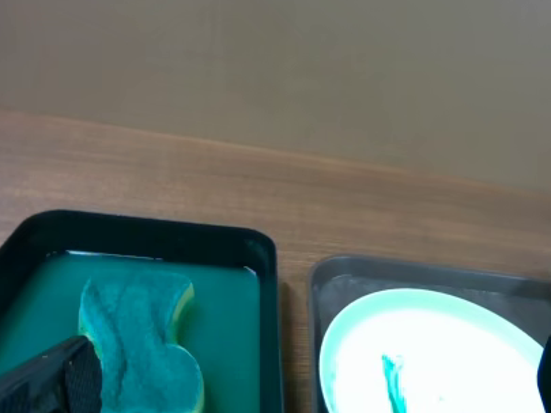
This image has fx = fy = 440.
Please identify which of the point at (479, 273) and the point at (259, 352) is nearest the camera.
the point at (259, 352)
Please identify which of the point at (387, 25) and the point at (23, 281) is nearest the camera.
the point at (23, 281)
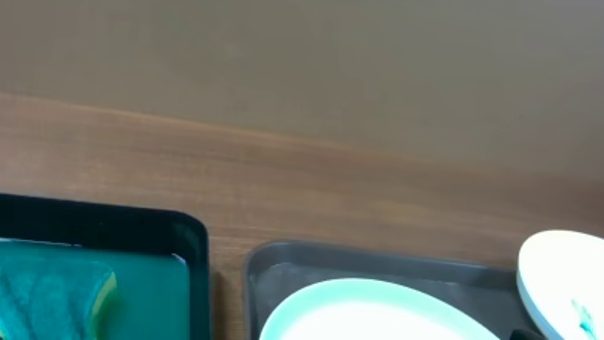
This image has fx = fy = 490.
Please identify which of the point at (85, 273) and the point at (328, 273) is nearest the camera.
the point at (85, 273)
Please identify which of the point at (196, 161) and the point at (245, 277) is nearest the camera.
the point at (245, 277)
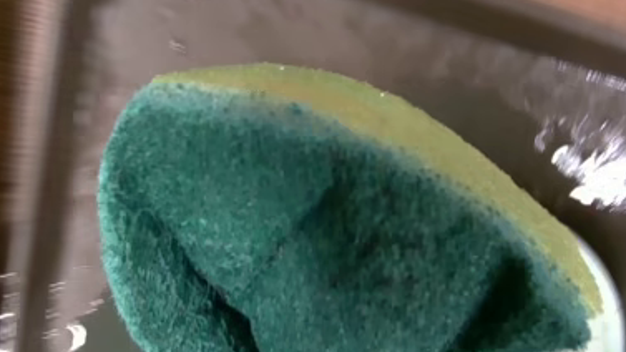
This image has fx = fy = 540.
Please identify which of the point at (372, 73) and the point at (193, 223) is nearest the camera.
the point at (193, 223)
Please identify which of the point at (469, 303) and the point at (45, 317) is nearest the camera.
the point at (469, 303)
